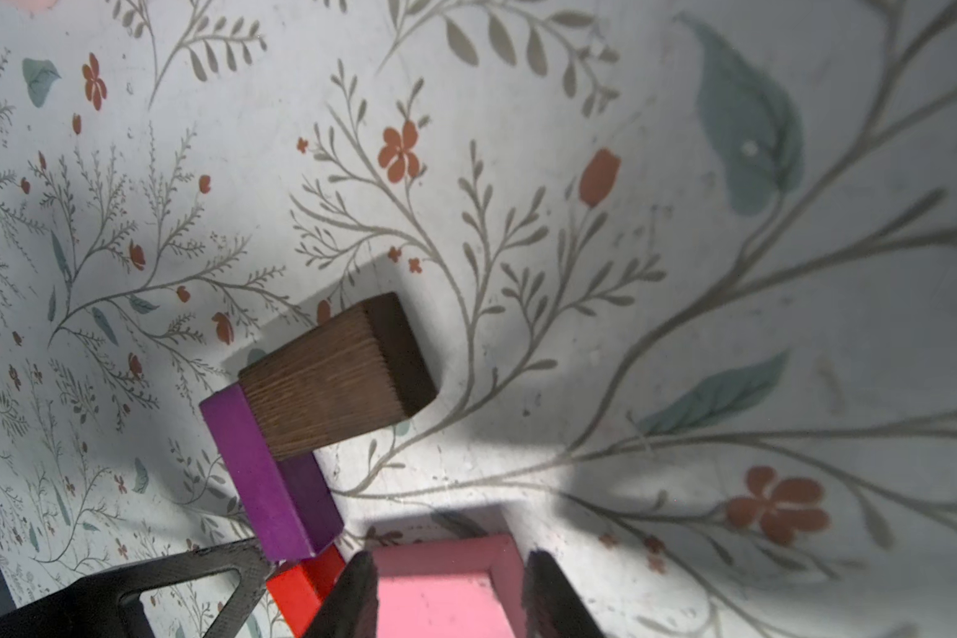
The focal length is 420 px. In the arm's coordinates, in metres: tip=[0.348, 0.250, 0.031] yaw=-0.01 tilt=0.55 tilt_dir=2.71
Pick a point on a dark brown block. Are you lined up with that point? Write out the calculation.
Dark brown block: pixel (344, 382)
Spot straight below the gripper: (475, 549)
Error right in the picture ≈ -0.034 m
Error up in the picture ≈ 0.036 m
Picture right, in the arm's axes = (cos(yaw), sin(yaw)) = (cos(-0.01), sin(-0.01)) = (1.000, -0.010)
Picture up, in the arm's axes = (-sin(yaw), cos(yaw)) = (0.010, 1.000)
Move = error right × picture right + error up × picture up = -0.034 × (1.000, -0.010) + 0.036 × (0.010, 1.000) = (-0.034, 0.036) m
New position = tip + move = (0.348, 0.250) + (-0.034, 0.036) = (0.314, 0.286) m
Distance to move = √((-0.034)² + 0.036²) = 0.050 m
Lined up (within 0.02 m)? 0.050 ≥ 0.02, so no
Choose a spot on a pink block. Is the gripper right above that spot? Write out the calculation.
Pink block: pixel (451, 586)
Spot straight below the gripper: (475, 549)
Error right in the picture ≈ -0.004 m
Error up in the picture ≈ -0.008 m
Picture right, in the arm's axes = (cos(yaw), sin(yaw)) = (cos(-0.01), sin(-0.01)) = (1.000, -0.010)
Picture up, in the arm's axes = (-sin(yaw), cos(yaw)) = (0.010, 1.000)
Move = error right × picture right + error up × picture up = -0.004 × (1.000, -0.010) + (-0.008) × (0.010, 1.000) = (-0.004, -0.008) m
New position = tip + move = (0.348, 0.250) + (-0.004, -0.008) = (0.344, 0.242) m
Distance to move = √((-0.004)² + (-0.008)²) = 0.009 m
Lined up (within 0.02 m)? 0.009 < 0.02, so yes
